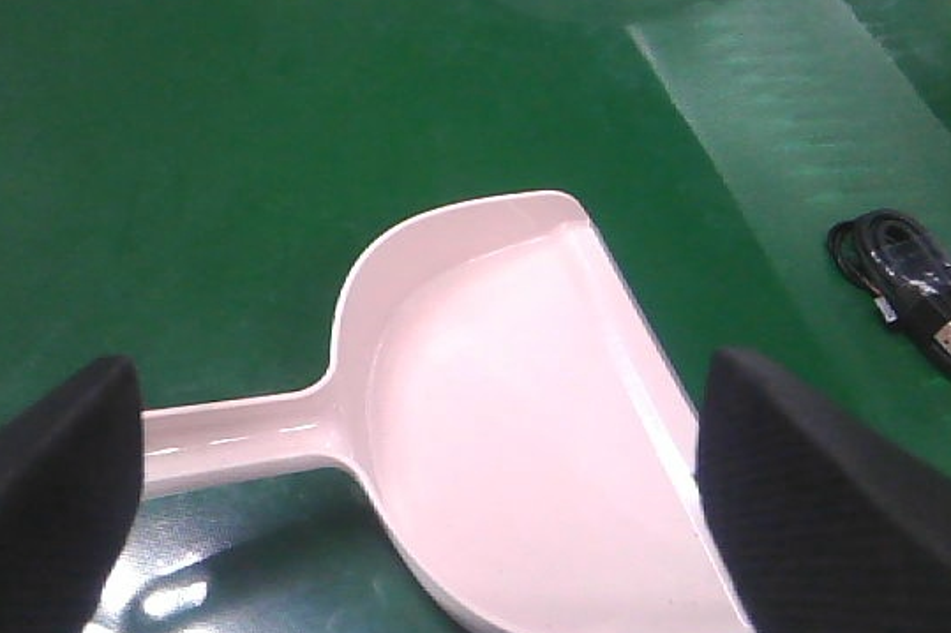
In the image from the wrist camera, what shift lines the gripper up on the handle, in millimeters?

76 to the left; 135 down

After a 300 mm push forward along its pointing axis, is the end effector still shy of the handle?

No.

